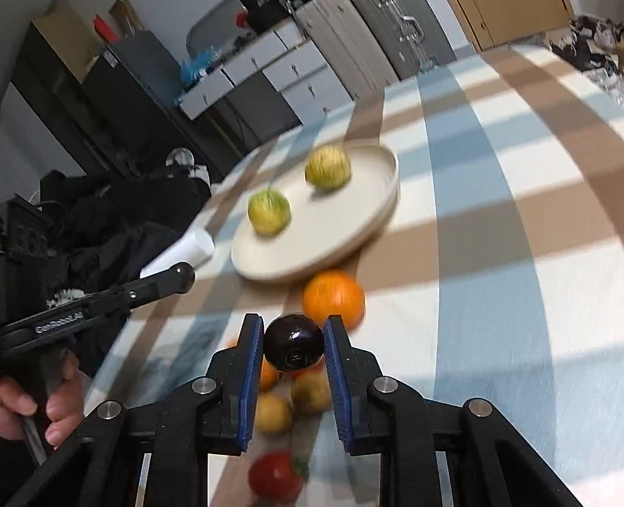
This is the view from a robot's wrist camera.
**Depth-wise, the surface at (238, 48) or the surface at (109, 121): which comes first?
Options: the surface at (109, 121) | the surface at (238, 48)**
the surface at (238, 48)

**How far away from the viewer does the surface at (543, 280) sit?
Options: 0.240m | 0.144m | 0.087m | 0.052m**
0.144m

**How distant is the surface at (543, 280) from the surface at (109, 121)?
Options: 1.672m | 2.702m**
2.702m

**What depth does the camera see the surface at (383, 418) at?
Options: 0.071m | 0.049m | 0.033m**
0.071m

